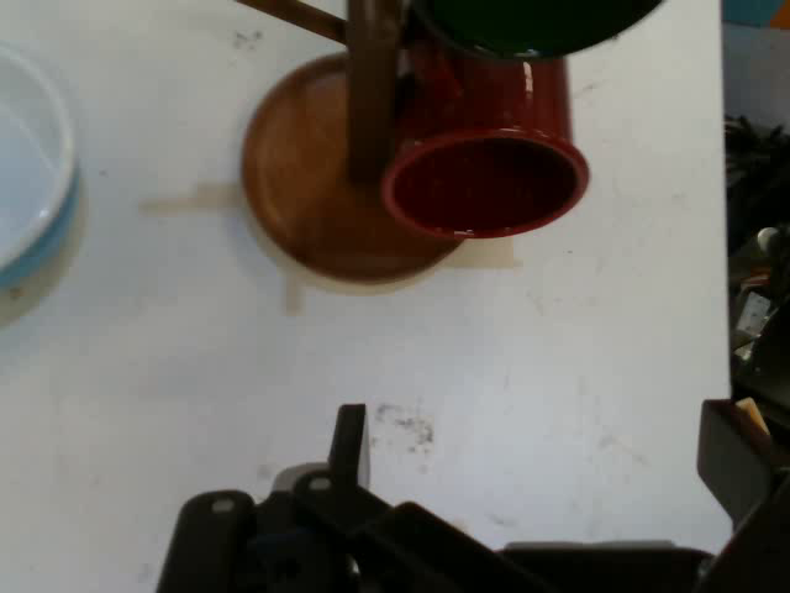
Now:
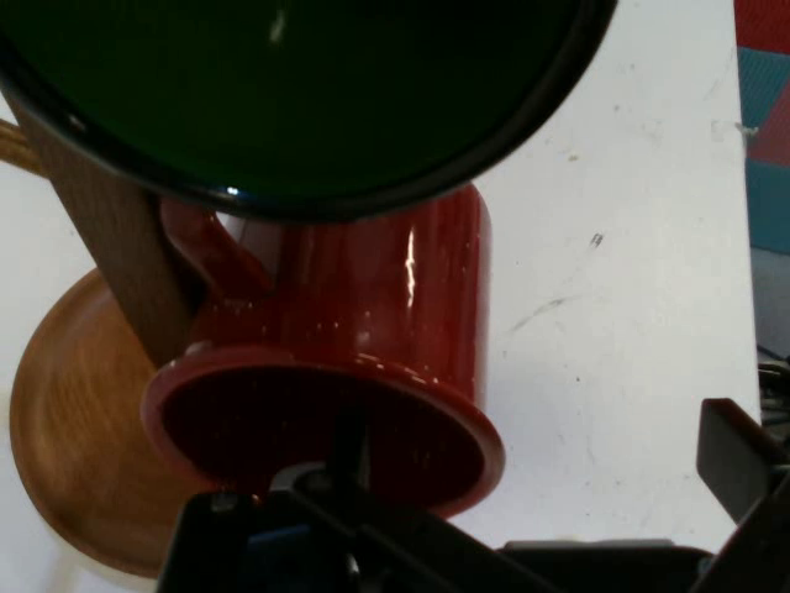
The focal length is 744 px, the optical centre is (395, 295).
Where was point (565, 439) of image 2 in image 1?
[599, 179]
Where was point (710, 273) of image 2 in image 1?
[695, 55]
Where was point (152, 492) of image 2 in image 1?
[343, 233]
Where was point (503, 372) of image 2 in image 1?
hidden
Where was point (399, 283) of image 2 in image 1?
[522, 82]
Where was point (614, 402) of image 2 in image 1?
[630, 152]
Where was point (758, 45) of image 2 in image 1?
out of view
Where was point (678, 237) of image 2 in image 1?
[672, 30]
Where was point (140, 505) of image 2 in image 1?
[337, 242]
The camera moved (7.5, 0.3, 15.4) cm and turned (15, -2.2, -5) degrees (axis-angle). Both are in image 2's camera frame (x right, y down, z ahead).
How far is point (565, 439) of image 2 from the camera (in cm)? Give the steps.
In image 1: (599, 179)
Lens distortion: small
Corrected for the turn = (599, 179) rotated by (-15, 2.2, 5) degrees = (630, 394)
Disparity in x = 630 - 565 = 65 px
Pixels from centre = 630 - 395 = 235 px
Depth = (focal length * move right - pixels from centre * move ahead) / disparity = (744 * 7.5 - 235 * 15.4) / 65 = (5580 - 3619) / 65 = 1961 / 65 = 30.2 cm
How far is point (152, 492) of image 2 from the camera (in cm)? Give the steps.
In image 1: (343, 233)
Lens distortion: small
Corrected for the turn = (343, 233) rotated by (-15, 2.2, 5) degrees = (368, 426)
Disparity in x = 368 - 152 = 216 px
Pixels from centre = 368 - 395 = -27 px
Depth = (focal length * move right - pixels from centre * move ahead) / disparity = (744 * 7.5 - (-27) * 15.4) / 216 = (5580 - (-415.8)) / 216 = 5995.8 / 216 = 27.8 cm
